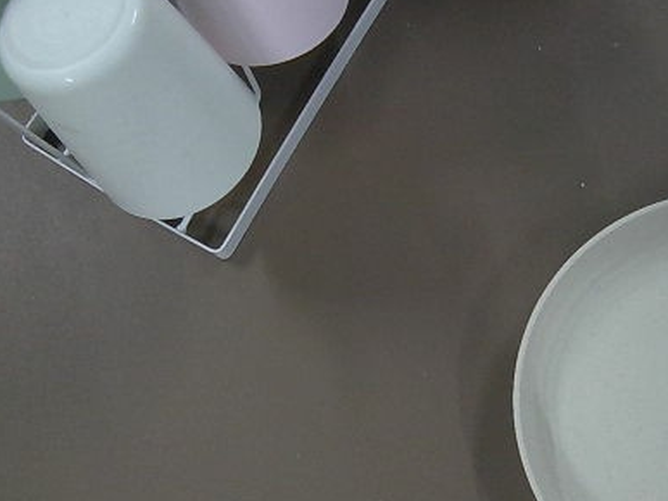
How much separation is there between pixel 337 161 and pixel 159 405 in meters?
0.156

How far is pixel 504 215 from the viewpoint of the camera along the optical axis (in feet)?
1.332

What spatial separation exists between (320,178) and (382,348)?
0.096 meters

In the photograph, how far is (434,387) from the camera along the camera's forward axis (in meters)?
0.392

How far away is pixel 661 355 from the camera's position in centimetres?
37.1

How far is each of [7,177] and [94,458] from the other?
0.164m

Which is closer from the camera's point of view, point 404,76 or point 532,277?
point 532,277

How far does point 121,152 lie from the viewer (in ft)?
1.008

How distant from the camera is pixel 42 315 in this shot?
44.1 centimetres

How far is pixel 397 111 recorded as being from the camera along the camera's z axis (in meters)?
0.430

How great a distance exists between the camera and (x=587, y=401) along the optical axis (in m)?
0.372

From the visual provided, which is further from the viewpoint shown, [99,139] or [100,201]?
[100,201]

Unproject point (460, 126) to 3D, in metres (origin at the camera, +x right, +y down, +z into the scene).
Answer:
(0.066, -0.064, 0.422)

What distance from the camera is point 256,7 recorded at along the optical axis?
0.329 metres

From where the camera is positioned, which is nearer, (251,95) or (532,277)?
(251,95)

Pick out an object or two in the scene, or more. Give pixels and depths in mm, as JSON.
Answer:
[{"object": "cup rack", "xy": [278, 163], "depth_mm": 430}]

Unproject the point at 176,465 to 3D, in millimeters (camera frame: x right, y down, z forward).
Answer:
(-79, 109, 407)

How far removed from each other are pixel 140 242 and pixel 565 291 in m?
0.223
